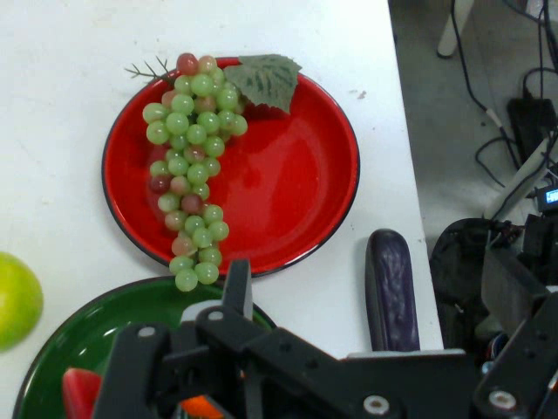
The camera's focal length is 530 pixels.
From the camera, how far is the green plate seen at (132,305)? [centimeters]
roughly 44.9 cm

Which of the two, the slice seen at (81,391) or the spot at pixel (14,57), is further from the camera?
the spot at pixel (14,57)

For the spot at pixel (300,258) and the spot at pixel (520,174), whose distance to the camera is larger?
the spot at pixel (520,174)

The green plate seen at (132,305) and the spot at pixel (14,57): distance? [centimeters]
roughly 32.6 cm

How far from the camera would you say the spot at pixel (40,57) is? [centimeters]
roughly 58.2 cm

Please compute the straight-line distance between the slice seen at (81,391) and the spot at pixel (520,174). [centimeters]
roughly 79.6 cm

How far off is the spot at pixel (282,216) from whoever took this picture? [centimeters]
roughly 50.1 cm

